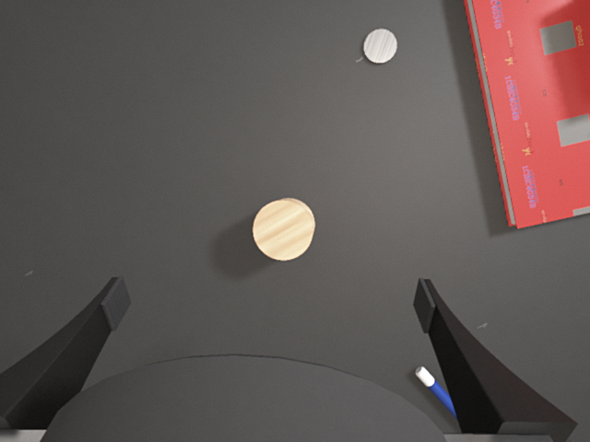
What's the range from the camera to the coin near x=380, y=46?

Maybe 0.230 m.

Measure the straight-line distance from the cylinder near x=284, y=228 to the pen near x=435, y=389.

Somewhere around 0.153 m.

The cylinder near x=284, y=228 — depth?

It's roughly 0.218 m from the lens.

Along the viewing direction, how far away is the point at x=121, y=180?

Maybe 0.257 m.

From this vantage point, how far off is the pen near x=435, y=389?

That's 0.245 m.

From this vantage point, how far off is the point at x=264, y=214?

About 0.218 m from the camera.

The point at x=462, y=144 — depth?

I'd estimate 0.234 m.

